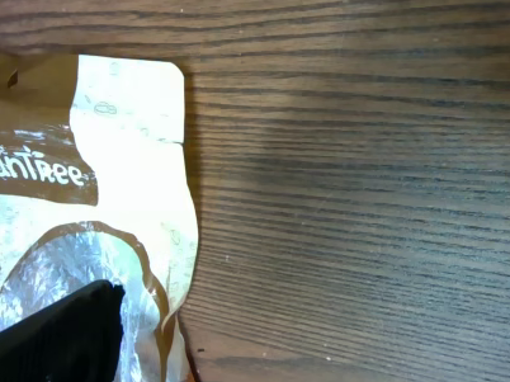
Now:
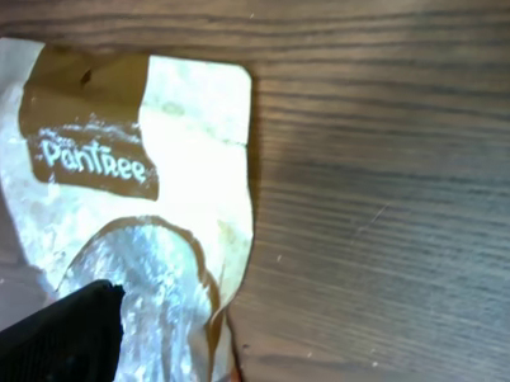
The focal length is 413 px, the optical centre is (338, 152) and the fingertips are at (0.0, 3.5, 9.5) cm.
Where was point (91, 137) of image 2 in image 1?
[22, 142]
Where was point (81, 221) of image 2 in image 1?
[17, 231]
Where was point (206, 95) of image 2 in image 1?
[138, 93]
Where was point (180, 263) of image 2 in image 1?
[125, 268]
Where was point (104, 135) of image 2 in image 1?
[35, 139]
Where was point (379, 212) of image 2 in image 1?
[321, 205]
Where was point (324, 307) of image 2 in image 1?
[274, 305]
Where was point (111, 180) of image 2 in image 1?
[46, 187]
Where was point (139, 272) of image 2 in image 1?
[83, 280]
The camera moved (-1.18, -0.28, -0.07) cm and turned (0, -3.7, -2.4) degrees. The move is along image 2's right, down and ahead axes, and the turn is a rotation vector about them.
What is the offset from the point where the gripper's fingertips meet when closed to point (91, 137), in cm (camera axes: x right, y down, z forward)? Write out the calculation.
Same point in image 1: (22, 142)
Lens distortion: small
Without the rotation = (22, 142) rotated by (0, 3.7, 2.4) degrees = (63, 130)
Shift in x = 63 - 91 = -28 px
Pixels from centre = 63 - 338 = -275 px
Depth = (focal length · move right - pixels from centre · move ahead) / shift = (413 · (-1.18) - (-275) · (-0.07)) / (-28) = (-487.34 - 19.25) / (-28) = -506.59 / (-28) = 18.1 cm
Right of the camera = (x - centre x) · depth / focal length = (91 - 338) · 18.1 / 413 = -10.8 cm
Down from the camera = (y - centre y) · depth / focal length = (137 - 152) · 18.1 / 413 = -0.7 cm
Offset = (right, down, depth) - fingertips = (-10.8, -0.7, 18.1) - (0.0, 3.5, 9.5) = (-10.8, -4.2, 8.6) cm
Between the fingers? no
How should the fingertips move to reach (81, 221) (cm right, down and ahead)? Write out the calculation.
Same point in image 1: (17, 231)
Lens distortion: small
Without the rotation = (17, 231) rotated by (0, 3.7, 2.4) degrees = (55, 215)
Shift in x = 55 - 81 = -26 px
Pixels from centre = 55 - 338 = -283 px
Depth = (focal length · move right - pixels from centre · move ahead) / shift = (413 · (-1.18) - (-283) · (-0.07)) / (-26) = (-487.34 - 19.81) / (-26) = -507.15 / (-26) = 19.5 cm
Right of the camera ≈ -12.3 cm
Down from the camera ≈ 3.3 cm
Offset = (right, down, depth) - fingertips = (-12.3, 3.3, 19.5) - (0.0, 3.5, 9.5) = (-12.3, -0.2, 10.0) cm
Between the fingers? no
